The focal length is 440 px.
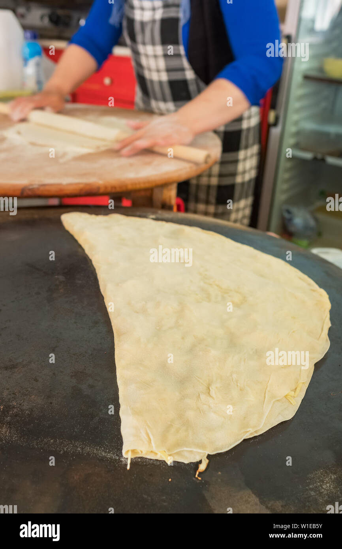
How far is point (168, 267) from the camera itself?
1.04m

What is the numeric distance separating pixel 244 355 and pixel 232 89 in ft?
3.45

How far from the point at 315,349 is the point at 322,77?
7.53ft

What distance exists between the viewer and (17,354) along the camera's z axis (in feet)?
2.51

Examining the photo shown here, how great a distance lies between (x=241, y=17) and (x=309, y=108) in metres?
1.51

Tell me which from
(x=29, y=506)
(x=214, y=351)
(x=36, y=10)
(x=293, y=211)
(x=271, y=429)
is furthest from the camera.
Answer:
(x=36, y=10)

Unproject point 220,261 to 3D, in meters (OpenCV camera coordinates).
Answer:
(0.12, -0.03, 1.06)

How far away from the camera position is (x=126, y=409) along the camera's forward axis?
0.66 metres

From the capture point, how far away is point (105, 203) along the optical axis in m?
2.47

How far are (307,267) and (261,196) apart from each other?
1.98 meters

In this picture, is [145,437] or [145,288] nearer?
[145,437]

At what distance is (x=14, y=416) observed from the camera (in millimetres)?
647

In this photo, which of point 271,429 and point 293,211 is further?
point 293,211

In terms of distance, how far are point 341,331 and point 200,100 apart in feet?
3.11

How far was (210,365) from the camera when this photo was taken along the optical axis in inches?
29.9

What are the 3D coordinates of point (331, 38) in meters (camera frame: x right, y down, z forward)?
(0.97, -1.42, 2.68)

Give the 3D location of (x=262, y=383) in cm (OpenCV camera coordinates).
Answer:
(15, 18, 74)

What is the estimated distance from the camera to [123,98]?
3.24m

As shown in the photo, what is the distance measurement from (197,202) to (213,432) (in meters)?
1.45

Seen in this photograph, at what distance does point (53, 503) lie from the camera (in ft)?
1.76

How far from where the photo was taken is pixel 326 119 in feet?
9.61

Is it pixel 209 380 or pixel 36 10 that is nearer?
pixel 209 380

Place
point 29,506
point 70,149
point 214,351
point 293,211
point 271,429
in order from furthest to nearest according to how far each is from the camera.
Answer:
point 293,211
point 70,149
point 214,351
point 271,429
point 29,506
